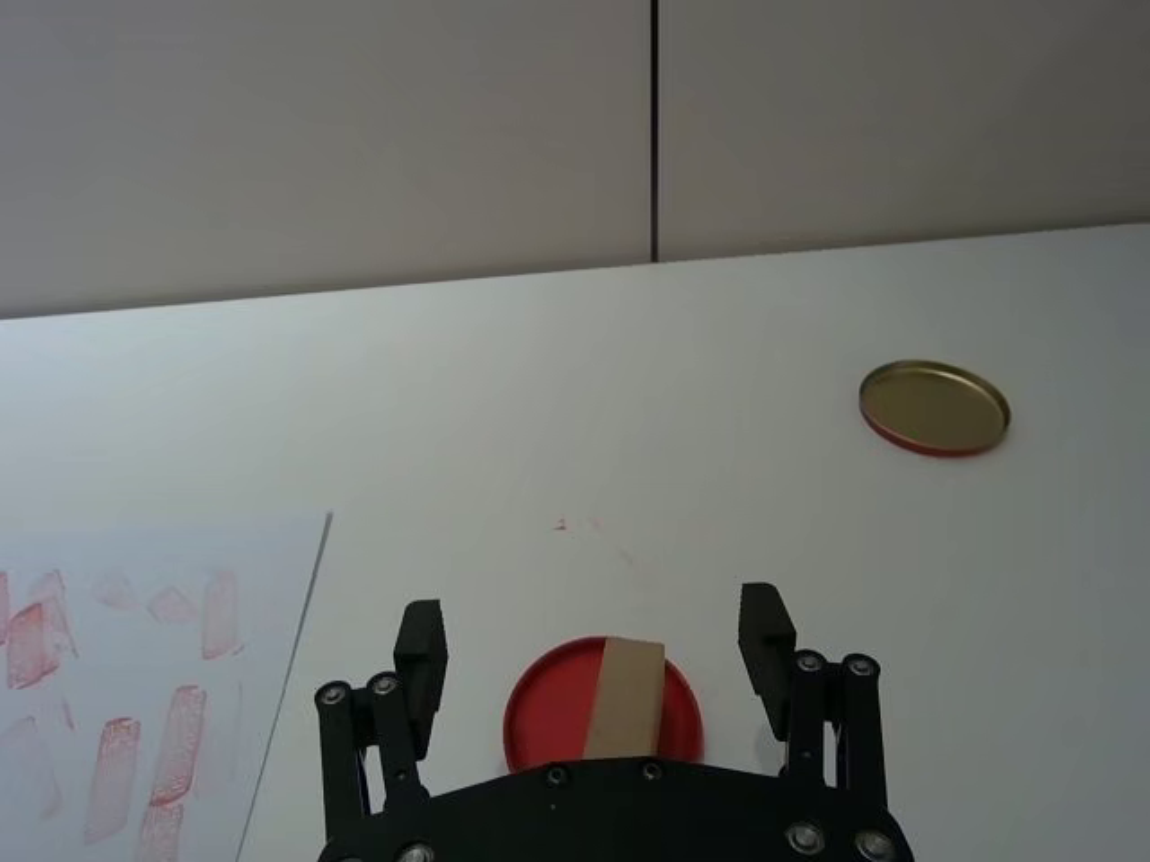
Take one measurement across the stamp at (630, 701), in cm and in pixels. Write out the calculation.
True size ≈ 1.8 cm
Opposite edges: (597, 696), (661, 706)
Apparent size = √((661 - 597)² + (706 - 696)²) = 65 px
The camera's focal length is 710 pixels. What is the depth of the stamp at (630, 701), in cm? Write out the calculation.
Depth = focal length × true size / apparent size = 710 × 1.8 / 65 = 19.7 cm
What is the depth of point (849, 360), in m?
0.366
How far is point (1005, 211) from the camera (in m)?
0.443
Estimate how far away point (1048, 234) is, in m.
0.436
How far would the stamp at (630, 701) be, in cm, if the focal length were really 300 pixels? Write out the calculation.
Depth = focal length × true size / apparent size = 300 × 1.8 / 65 = 8.3 cm
